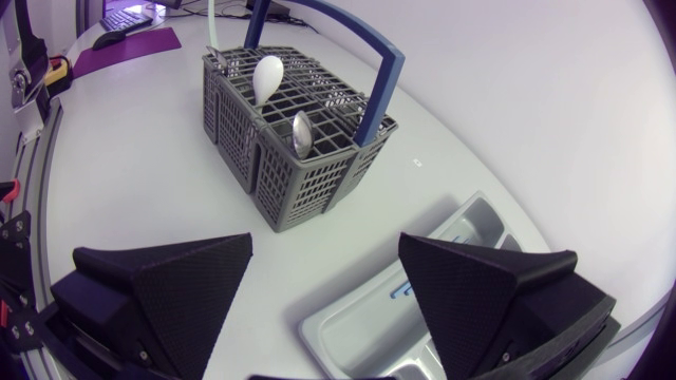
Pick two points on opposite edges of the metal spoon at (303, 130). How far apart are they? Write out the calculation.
Real span: about 3.5 cm
Endpoints: (303, 111), (303, 158)
Span in the image = 158 - 111 = 47 px
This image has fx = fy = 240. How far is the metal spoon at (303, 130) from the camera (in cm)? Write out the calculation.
Distance from the camera = focal length * real span / span in the image = 240 * 3.5 / 47 = 17.9 cm
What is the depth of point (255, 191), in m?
0.274
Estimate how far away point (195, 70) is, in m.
0.431
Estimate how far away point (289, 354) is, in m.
0.178
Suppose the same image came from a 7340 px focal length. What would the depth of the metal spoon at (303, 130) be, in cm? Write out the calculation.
Distance from the camera = focal length * real span / span in the image = 7340 * 3.5 / 47 = 546.6 cm
